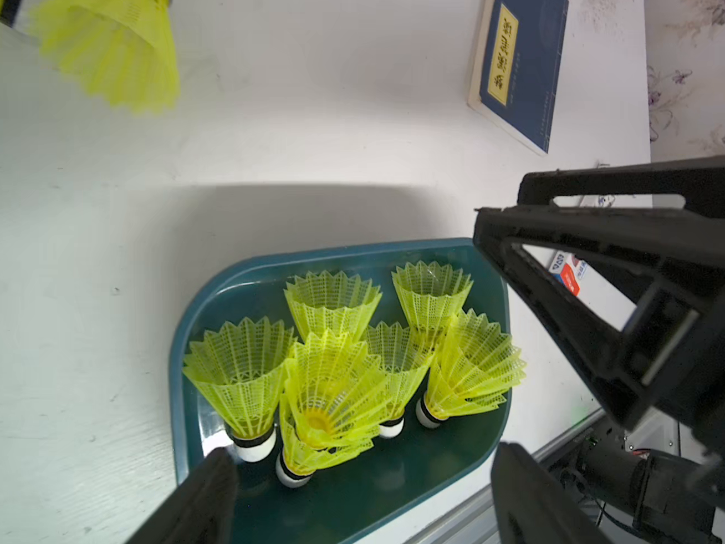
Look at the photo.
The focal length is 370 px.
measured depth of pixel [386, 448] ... 291 mm
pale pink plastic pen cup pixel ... no pale pink plastic pen cup in view
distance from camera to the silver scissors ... not visible
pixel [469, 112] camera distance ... 355 mm
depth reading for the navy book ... 382 mm
